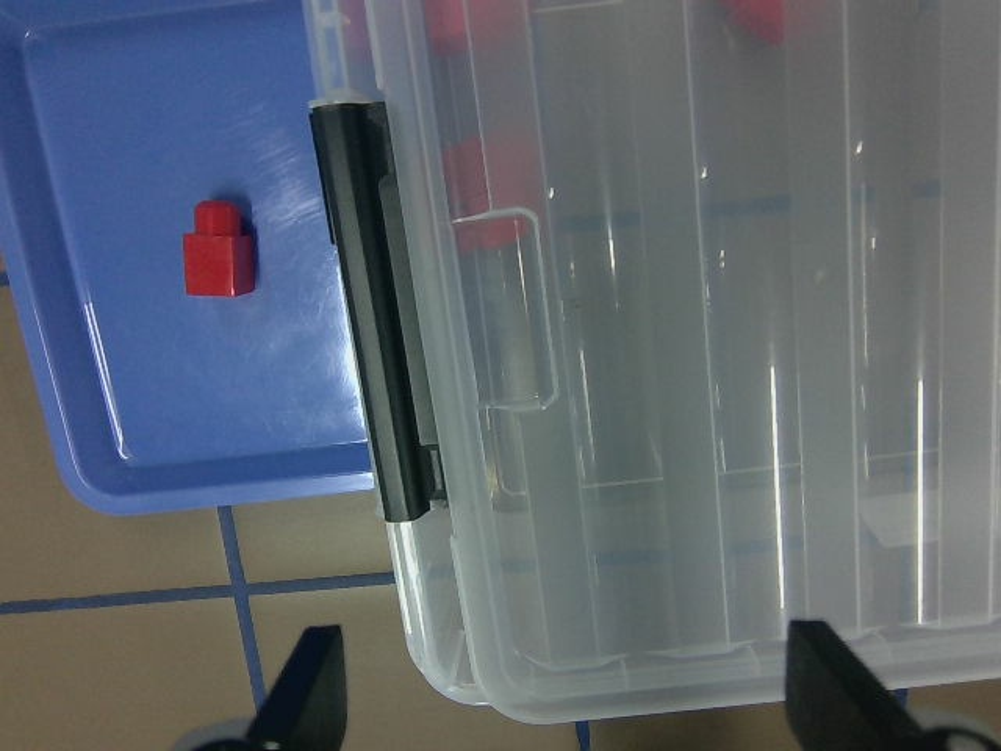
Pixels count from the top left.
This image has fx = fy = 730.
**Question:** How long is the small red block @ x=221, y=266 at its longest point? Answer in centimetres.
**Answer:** About 5.9 cm

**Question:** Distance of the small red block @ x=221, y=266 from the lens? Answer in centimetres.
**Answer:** About 44.5 cm

